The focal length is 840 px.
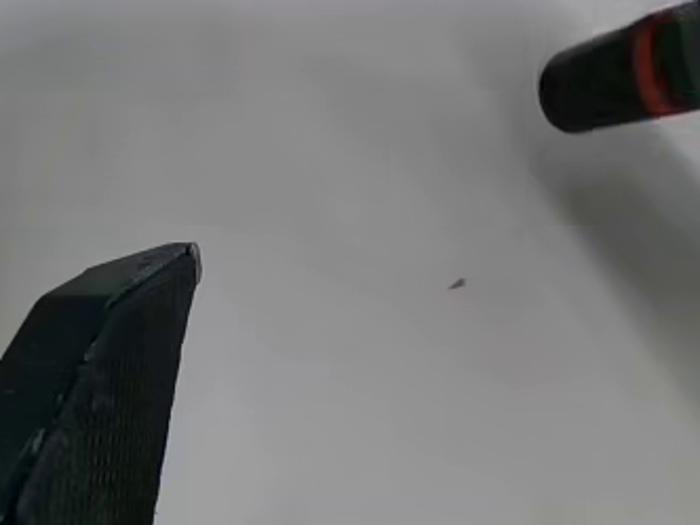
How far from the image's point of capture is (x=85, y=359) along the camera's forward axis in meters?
0.07

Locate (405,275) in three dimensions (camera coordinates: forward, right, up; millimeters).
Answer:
(297, 20, -4)

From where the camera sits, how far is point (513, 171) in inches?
12.81

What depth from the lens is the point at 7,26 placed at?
354mm

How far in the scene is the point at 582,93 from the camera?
0.860ft

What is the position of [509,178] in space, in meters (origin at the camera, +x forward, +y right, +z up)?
(0.323, 0.063, 0.033)

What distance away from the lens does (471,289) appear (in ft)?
0.97

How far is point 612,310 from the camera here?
29.4 cm

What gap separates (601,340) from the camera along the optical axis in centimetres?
28.7

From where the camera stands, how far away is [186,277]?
100 millimetres

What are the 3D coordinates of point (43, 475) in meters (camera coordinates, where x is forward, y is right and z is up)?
(0.063, -0.022, -0.016)

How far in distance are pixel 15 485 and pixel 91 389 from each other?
0.46 inches

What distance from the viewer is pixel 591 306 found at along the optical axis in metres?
0.29
